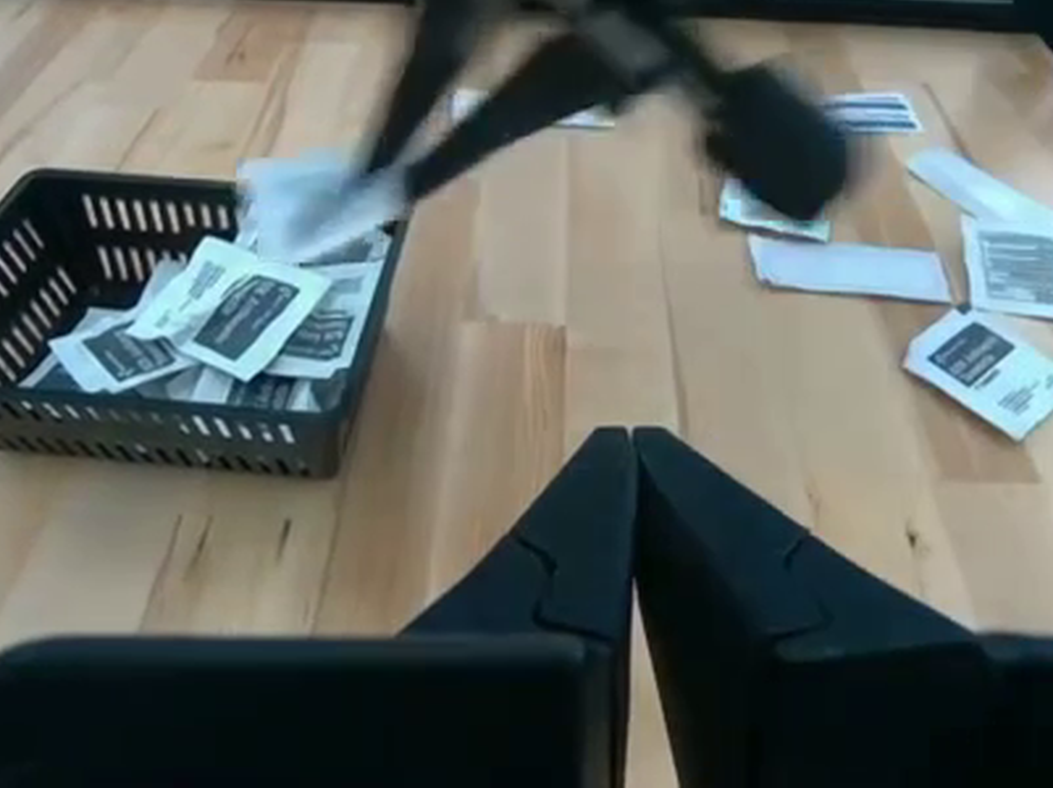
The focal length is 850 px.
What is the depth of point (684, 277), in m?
0.39
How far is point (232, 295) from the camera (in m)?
0.31
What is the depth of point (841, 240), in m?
0.41
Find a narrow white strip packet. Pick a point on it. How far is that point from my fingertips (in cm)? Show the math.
Where the fingertips would meet: at (636, 472), depth: about 11.0 cm
Narrow white strip packet: at (817, 266), depth: about 39.3 cm
Ahead = object depth - fingertip depth = 39.3 - 11.0 = 28.3 cm
Right of the fingertips: about 11.0 cm
Down from the fingertips: about -4.5 cm
Straight-line distance = sqrt(ahead^2 + right^2 + down^2) = sqrt(28.3^2 + 11.0^2 + (-4.5)^2) = 30.7 cm
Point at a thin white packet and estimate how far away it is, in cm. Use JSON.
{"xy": [975, 363], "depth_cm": 35.0}
